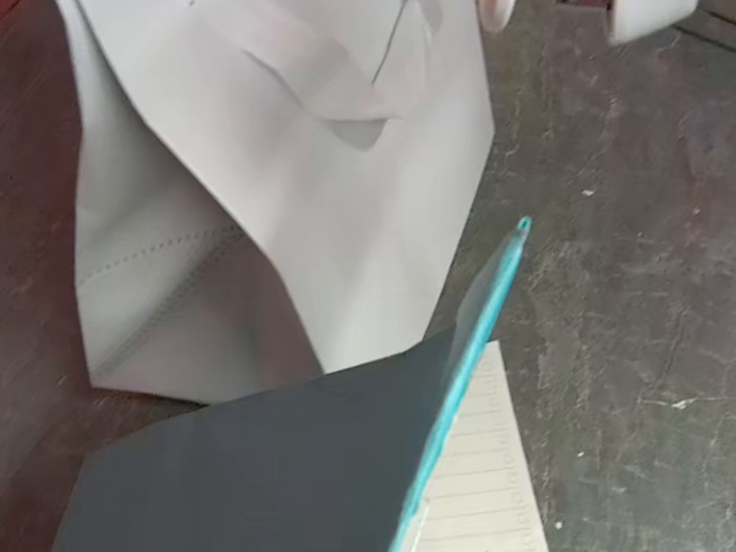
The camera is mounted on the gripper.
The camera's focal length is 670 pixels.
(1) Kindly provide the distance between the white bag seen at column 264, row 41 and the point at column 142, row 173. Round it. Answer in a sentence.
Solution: The distance from the white bag seen at column 264, row 41 to the point at column 142, row 173 is 6 centimetres.
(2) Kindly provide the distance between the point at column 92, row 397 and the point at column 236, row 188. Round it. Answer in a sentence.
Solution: The distance from the point at column 92, row 397 to the point at column 236, row 188 is 20 centimetres.
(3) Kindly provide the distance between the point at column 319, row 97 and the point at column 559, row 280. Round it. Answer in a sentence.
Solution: The distance from the point at column 319, row 97 to the point at column 559, row 280 is 20 centimetres.
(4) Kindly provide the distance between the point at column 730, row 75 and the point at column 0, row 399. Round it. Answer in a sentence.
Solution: The distance from the point at column 730, row 75 to the point at column 0, row 399 is 51 centimetres.
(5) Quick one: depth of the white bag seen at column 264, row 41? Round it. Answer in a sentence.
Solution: From the viewpoint of this photo, the white bag seen at column 264, row 41 is 25 centimetres away.
